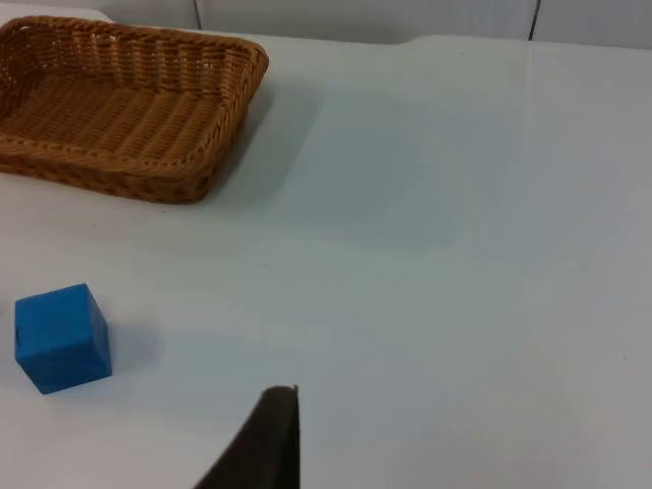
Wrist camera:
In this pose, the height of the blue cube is 48mm.
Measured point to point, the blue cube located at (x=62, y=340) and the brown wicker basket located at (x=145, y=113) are 299mm apart.
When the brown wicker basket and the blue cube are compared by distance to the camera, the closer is the blue cube.
